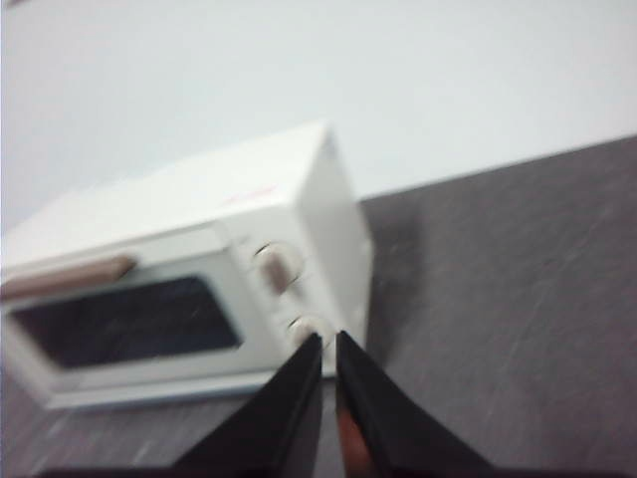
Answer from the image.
### Identify whether the tan handle is left or right of the gripper in the image.
left

### Looking down the gripper's axis, how far ahead of the tips is the tan handle? (Unit: inches)
8.2 inches

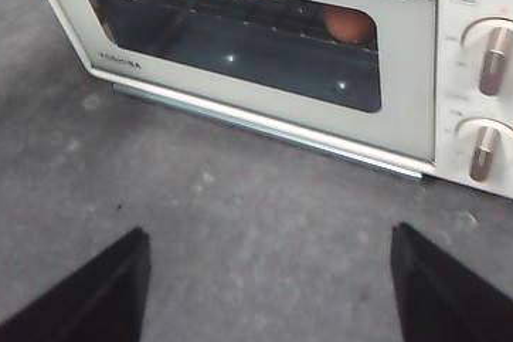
### Identify whether the egg is left or right of the gripper in the image.
right

### Looking down the gripper's axis, how far ahead of the tips is the egg? (Unit: inches)
11.1 inches

